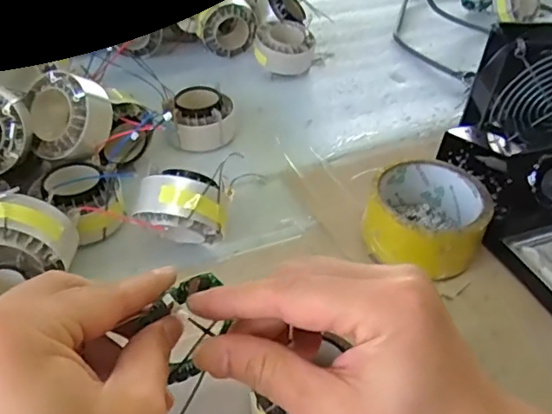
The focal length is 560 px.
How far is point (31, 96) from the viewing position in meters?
0.425

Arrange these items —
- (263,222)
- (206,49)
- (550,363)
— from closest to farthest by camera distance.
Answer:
(550,363)
(263,222)
(206,49)

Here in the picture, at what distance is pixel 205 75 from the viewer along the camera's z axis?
0.639 meters

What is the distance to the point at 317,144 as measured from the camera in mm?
525

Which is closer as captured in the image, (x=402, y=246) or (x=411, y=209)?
(x=402, y=246)

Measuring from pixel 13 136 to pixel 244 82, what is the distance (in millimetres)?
288

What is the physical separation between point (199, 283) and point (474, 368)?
126 millimetres

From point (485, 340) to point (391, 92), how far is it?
334 mm

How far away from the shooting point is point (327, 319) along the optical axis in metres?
0.221

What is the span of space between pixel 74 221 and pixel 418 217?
256 millimetres

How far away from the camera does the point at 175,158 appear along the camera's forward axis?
515mm

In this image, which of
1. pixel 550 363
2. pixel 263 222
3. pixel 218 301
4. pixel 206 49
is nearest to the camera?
pixel 218 301

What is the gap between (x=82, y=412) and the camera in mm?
178

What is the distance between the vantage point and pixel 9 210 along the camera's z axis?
1.117 ft

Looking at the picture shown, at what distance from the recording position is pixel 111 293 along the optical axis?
219 mm

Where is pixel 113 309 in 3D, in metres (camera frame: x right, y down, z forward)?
(-0.063, 0.040, 0.216)

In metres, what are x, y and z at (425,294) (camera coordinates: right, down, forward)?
(0.058, 0.034, 0.214)

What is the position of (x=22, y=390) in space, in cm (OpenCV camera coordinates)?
(-7.8, 5.6, 17.1)

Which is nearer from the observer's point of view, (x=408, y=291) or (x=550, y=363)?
(x=408, y=291)

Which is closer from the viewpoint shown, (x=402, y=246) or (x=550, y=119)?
(x=402, y=246)

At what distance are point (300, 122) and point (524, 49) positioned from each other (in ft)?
0.709

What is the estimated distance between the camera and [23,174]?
45.6 centimetres

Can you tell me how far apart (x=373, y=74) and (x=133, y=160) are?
1.015 ft
